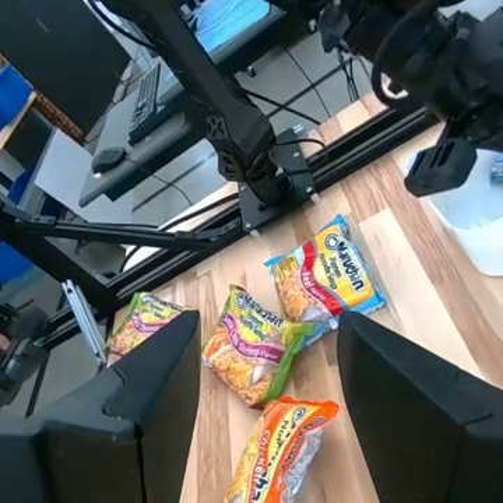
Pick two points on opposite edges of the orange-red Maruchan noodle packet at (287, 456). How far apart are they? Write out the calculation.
Physical size ≈ 6.1 cm
Endpoints: (250, 438), (308, 466)
Size in the image = √((308 − 250)² + (466 − 438)²) = 64 px
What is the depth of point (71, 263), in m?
0.746
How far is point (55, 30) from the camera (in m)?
3.617
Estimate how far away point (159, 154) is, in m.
1.081
